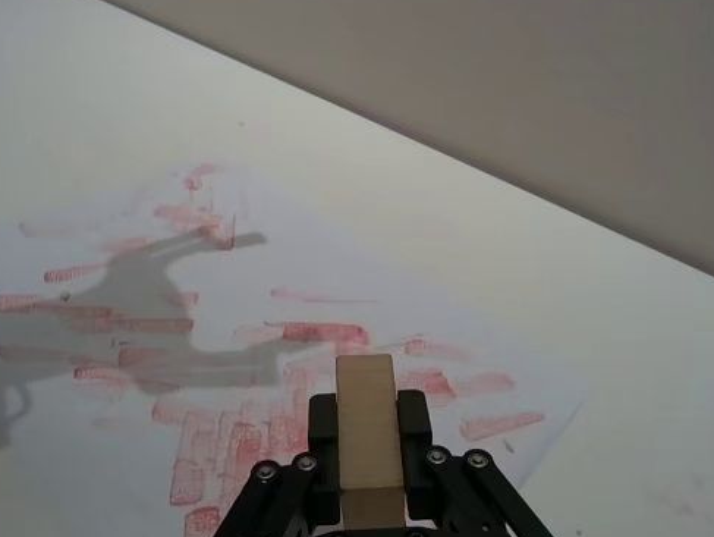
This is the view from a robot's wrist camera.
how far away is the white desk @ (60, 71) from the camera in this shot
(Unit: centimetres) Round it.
49 centimetres

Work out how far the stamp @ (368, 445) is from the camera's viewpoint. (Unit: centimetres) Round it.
15 centimetres

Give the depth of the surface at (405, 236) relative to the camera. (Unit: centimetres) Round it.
36 centimetres

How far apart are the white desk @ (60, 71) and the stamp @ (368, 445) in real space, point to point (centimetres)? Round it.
48 centimetres

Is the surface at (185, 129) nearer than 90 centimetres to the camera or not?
yes

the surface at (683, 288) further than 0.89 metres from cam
no

